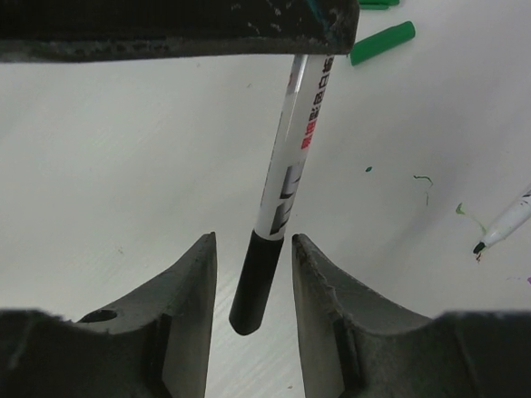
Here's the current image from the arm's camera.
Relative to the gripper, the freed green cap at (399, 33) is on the right.
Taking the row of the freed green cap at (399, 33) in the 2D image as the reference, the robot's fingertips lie below it.
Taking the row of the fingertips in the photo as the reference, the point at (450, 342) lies below it.
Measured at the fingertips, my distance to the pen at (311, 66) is 7.1cm.
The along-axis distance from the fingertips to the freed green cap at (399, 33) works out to 14.5cm.
